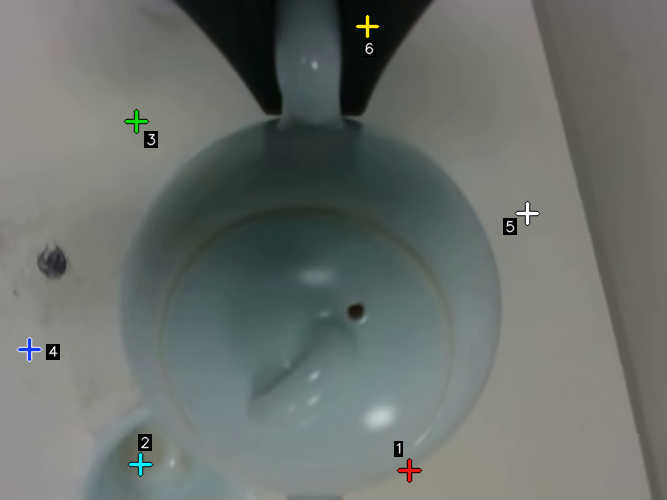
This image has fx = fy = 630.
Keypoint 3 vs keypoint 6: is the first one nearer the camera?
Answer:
no
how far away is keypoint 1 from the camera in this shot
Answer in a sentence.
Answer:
The depth is 28.9 centimeters.
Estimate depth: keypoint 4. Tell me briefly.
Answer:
Roughly 21.1 centimeters from the viewpoint.
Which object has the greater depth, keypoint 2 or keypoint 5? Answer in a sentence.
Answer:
Keypoint 5 sits farther back.
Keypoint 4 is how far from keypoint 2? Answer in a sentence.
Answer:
It's about 5.6 centimeters.
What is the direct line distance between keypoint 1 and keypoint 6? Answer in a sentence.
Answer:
They're about 24.3 centimeters apart.
